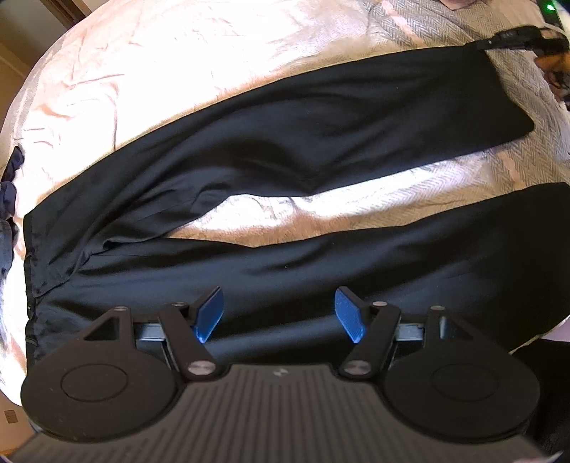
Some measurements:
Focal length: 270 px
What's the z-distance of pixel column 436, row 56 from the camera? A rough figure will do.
27 centimeters
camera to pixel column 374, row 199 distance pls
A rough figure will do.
27 centimeters
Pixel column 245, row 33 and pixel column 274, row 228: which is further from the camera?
pixel column 245, row 33
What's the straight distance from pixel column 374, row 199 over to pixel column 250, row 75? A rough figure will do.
29 centimeters
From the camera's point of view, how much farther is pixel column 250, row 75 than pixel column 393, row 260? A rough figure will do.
13 centimeters
